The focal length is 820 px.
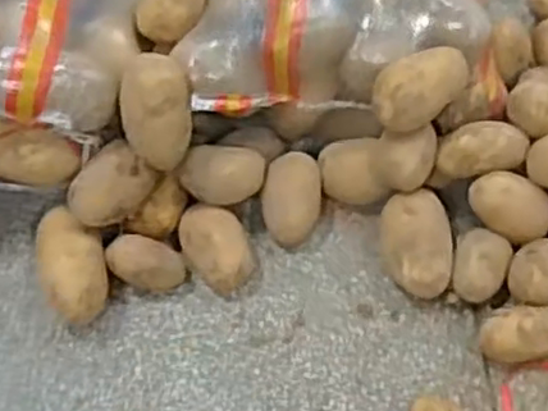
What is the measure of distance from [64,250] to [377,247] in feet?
1.057

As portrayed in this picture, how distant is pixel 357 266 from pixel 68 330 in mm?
310

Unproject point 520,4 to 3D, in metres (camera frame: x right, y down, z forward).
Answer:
(0.315, -0.257, 1.023)

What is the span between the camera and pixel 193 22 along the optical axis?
2.825ft

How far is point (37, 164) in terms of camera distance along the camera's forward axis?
84.1 centimetres

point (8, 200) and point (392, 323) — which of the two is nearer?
point (392, 323)

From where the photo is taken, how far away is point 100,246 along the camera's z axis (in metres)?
0.853

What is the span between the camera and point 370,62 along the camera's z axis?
0.843 meters

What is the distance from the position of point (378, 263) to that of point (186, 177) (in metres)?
0.222

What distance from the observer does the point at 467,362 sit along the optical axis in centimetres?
80.9

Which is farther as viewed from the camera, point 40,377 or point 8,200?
point 8,200

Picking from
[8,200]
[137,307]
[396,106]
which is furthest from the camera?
[8,200]

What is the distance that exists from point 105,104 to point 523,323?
45.4 centimetres

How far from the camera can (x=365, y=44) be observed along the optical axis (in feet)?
2.770

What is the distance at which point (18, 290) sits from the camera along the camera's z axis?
2.998 ft

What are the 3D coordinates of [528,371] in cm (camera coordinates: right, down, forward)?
(24.8, 16.2, 79.3)

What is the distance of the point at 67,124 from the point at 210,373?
11.19 inches

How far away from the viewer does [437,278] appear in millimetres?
812

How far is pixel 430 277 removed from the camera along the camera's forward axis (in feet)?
2.674

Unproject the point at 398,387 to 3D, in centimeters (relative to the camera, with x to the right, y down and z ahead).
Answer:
(12.3, 17.9, 81.0)

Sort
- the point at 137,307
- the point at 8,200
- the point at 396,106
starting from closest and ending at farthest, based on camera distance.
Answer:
the point at 396,106 < the point at 137,307 < the point at 8,200

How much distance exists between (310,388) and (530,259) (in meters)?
0.253
